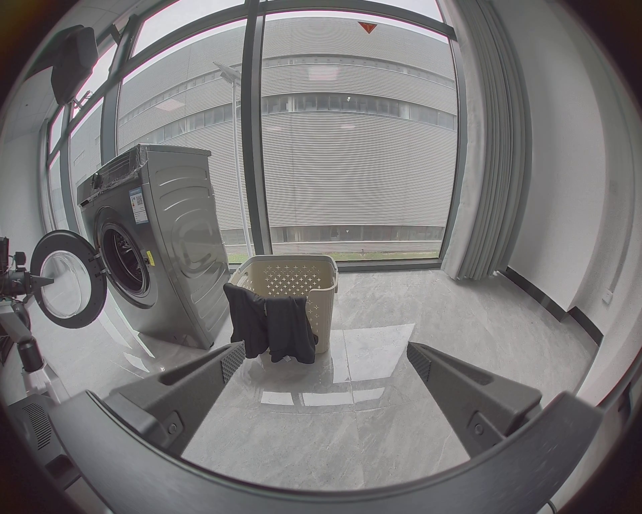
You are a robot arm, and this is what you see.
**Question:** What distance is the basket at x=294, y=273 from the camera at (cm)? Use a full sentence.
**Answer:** From where the picture was taken, the basket at x=294, y=273 is about 77.1 centimetres away.

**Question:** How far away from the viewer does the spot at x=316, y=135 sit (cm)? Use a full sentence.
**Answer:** The spot at x=316, y=135 appears at a camera distance of 96.2 centimetres.

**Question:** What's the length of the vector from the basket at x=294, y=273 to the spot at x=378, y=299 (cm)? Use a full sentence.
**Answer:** The distance from the basket at x=294, y=273 to the spot at x=378, y=299 is 55.0 centimetres.

